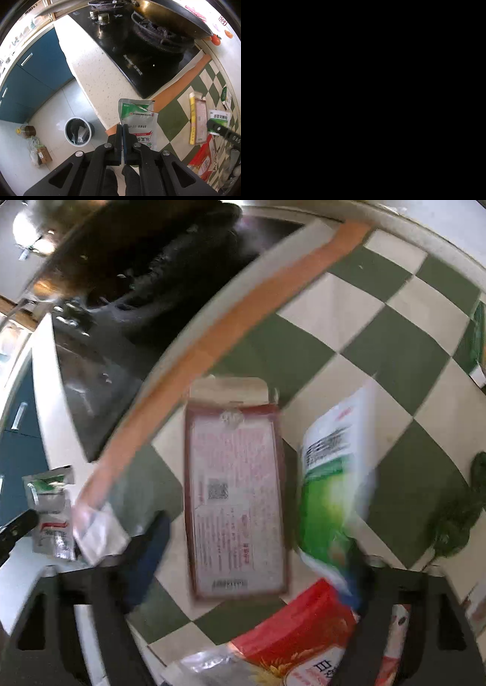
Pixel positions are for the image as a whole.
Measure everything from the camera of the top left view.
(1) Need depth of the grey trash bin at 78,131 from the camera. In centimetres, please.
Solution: 77.2
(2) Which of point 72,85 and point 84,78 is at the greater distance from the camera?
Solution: point 72,85
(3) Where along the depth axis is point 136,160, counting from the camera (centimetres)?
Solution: 6.4
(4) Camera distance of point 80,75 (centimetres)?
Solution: 18.1
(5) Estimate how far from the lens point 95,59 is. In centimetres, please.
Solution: 19.0
